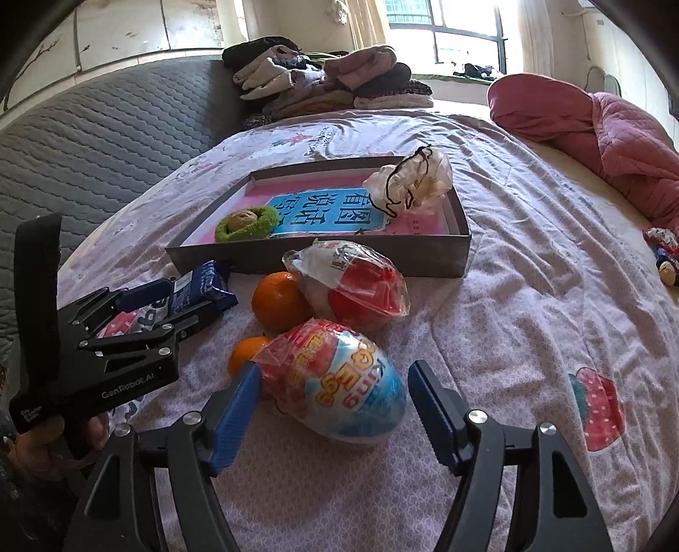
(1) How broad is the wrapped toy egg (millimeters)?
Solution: 47 mm, roughly.
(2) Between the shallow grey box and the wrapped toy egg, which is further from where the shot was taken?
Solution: the shallow grey box
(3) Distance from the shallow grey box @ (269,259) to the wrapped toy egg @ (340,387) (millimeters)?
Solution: Close to 151 mm.
